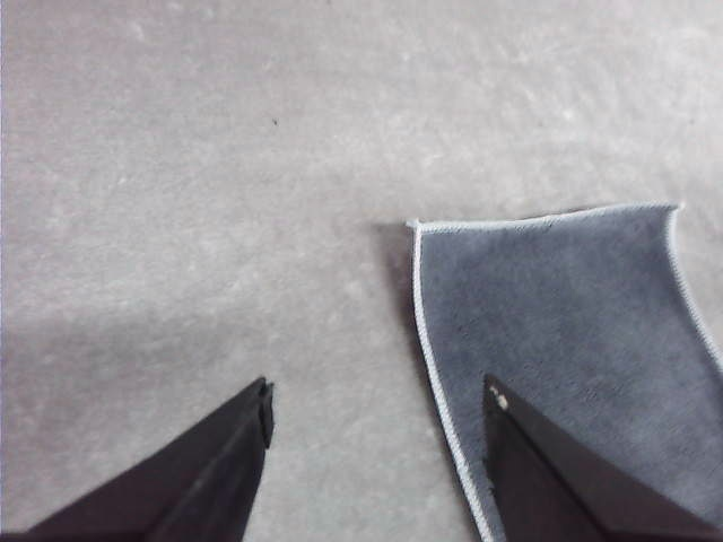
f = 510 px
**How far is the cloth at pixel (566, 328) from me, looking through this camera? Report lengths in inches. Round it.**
13 in

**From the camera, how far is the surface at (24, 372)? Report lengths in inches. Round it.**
8 in

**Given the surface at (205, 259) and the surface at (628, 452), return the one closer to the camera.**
the surface at (205, 259)

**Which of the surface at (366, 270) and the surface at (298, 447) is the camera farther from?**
the surface at (366, 270)

